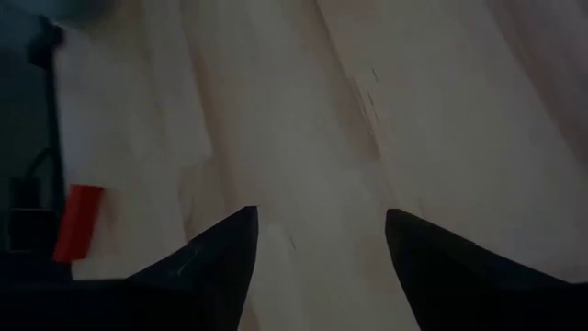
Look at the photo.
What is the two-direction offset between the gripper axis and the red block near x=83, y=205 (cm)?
22.7 centimetres to the left, then 8.5 centimetres down.
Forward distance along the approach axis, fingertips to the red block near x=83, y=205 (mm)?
170 millimetres.
